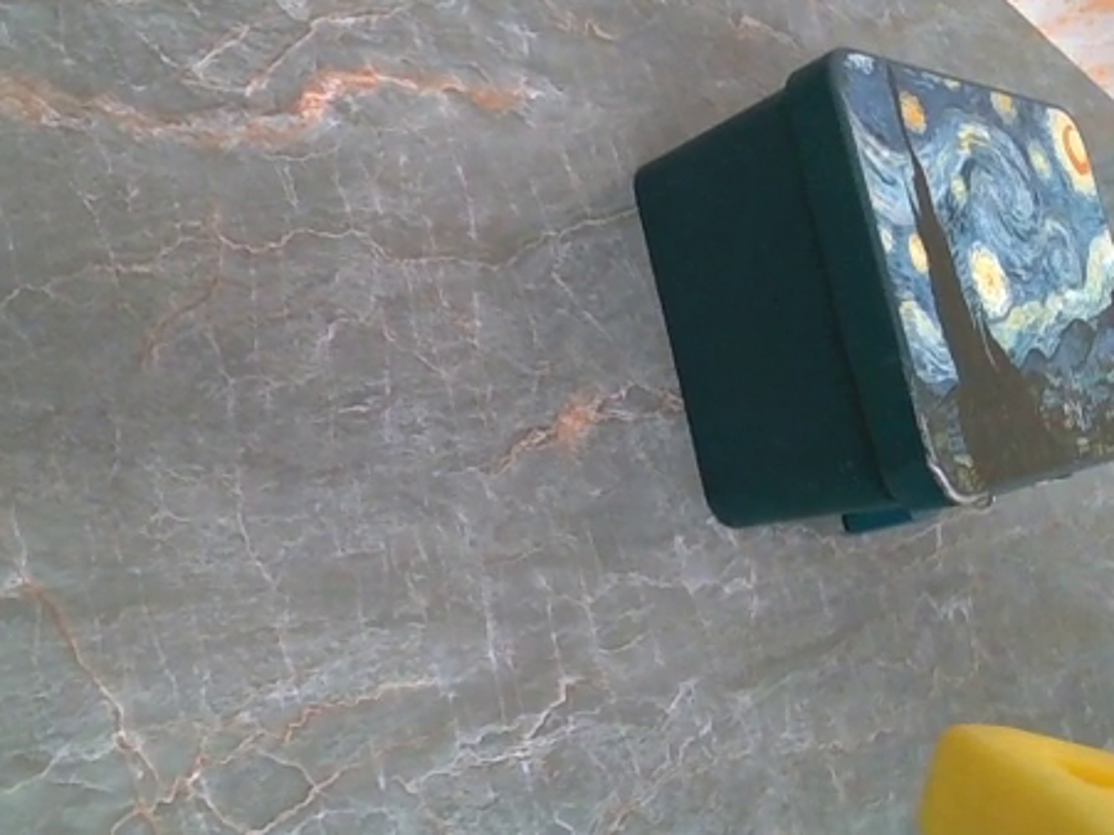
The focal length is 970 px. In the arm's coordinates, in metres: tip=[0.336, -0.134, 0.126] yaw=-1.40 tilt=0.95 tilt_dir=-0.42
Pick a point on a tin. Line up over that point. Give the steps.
Tin: pixel (808, 347)
Spot straight below the gripper: (69, 739)
Offset right in the picture ≈ 0.177 m
Offset up in the picture ≈ 0.099 m
Picture right, in the arm's axes = (cos(yaw), sin(yaw)) = (cos(-1.40), sin(-1.40)) = (0.170, -0.985)
Picture up, in the arm's axes = (-sin(yaw), cos(yaw)) = (0.985, 0.170)
Move = offset right × picture right + offset up × picture up = 0.177 × (0.170, -0.985) + 0.099 × (0.985, 0.170) = (0.128, -0.158) m
Goal = tip + move = (0.336, -0.134) + (0.128, -0.158) = (0.464, -0.292) m
Distance to move = √(0.128² + (-0.158)²) = 0.203 m
Lined up to begin with (within 0.02 m)? 0.203 ≥ 0.02, so no
